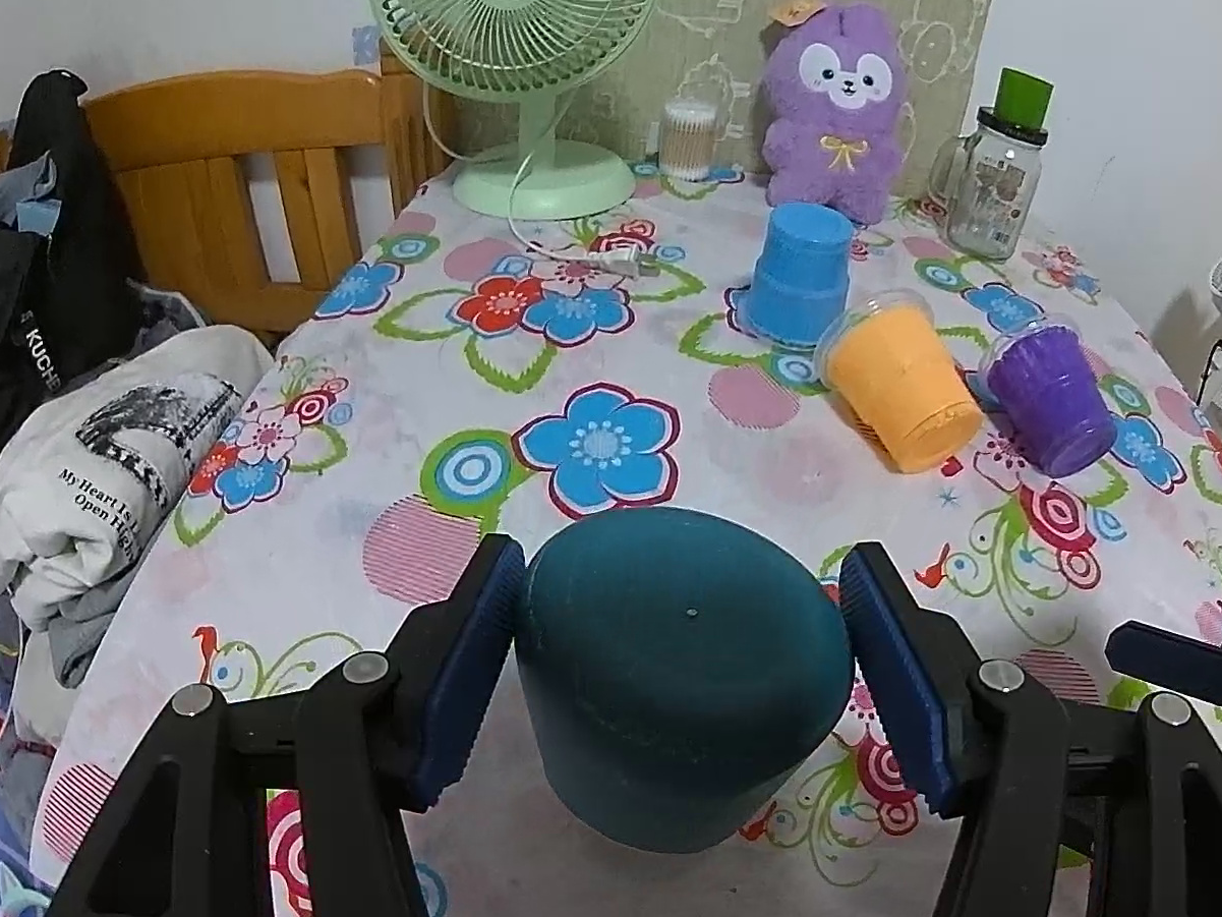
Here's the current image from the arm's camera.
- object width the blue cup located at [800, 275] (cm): 6
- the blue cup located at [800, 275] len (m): 0.09
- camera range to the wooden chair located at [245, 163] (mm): 624
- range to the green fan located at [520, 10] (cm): 37
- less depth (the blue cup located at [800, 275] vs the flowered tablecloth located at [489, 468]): flowered tablecloth
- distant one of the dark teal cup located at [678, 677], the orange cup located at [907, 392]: orange cup
